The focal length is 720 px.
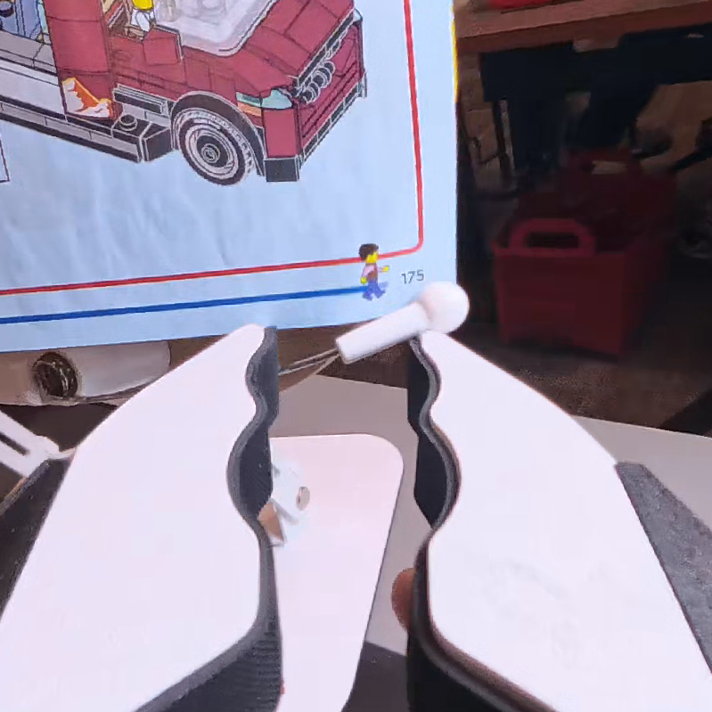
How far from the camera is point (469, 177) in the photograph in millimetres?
1952

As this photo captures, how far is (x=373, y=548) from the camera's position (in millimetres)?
302

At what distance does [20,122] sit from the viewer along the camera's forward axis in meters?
0.146

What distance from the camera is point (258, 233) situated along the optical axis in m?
0.144

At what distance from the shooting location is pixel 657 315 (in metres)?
1.694

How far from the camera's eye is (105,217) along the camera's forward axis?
14.7 cm
